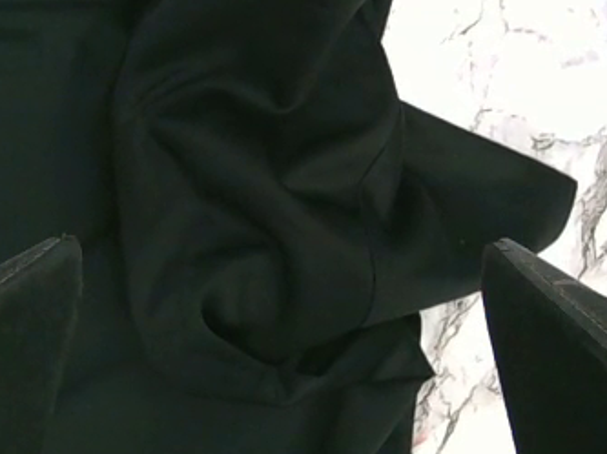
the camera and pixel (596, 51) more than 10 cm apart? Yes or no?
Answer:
yes
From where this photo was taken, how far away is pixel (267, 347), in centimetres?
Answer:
25.5
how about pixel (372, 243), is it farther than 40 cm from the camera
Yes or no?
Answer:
no
